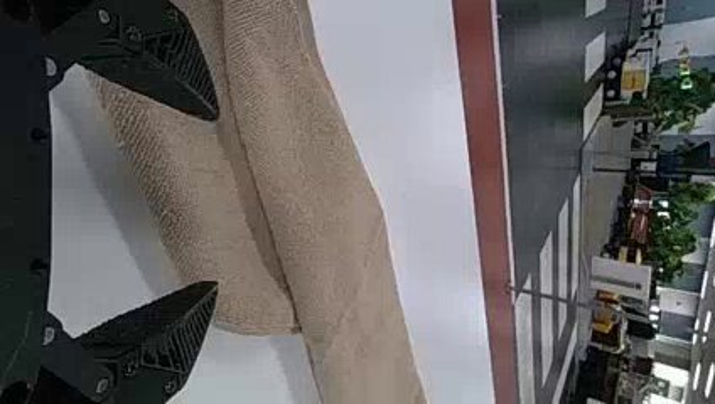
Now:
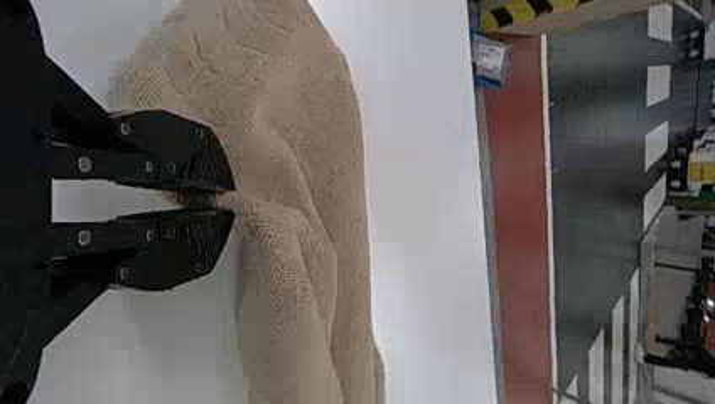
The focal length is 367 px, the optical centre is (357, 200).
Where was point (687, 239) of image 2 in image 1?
[619, 145]
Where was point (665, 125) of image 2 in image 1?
[602, 36]
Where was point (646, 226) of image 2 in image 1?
[586, 135]
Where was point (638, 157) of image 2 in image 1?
[579, 68]
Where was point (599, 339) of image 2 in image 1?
[548, 243]
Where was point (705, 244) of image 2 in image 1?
[633, 148]
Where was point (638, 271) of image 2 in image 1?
[579, 177]
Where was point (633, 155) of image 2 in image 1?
[574, 67]
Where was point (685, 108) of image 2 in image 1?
[620, 18]
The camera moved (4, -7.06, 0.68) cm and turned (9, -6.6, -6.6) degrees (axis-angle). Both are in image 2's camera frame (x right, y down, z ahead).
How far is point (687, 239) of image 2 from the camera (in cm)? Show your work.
In image 1: (619, 145)
Lens distortion: small
With the camera's turn undone = (619, 145) rotated by (-9, 6.6, 6.6) degrees = (689, 236)
Disparity in y = 236 - 239 = -3 px, too small to triangulate
Depth by eye ~ 748.5 cm
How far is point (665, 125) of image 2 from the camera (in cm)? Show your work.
In image 1: (602, 36)
Lens distortion: small
With the camera's turn undone = (602, 36) rotated by (-9, 6.6, 6.6) degrees = (668, 122)
Disparity in x = 668 - 665 = 3 px, too small to triangulate
Depth by eye ~ 615.7 cm
